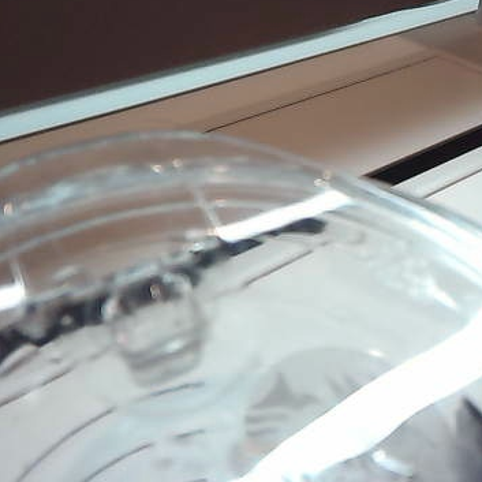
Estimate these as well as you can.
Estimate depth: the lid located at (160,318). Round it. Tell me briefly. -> Roughly 21 cm.
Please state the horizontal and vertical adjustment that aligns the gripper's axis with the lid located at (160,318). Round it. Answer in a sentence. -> Move 3 cm to the left and 7 cm down.
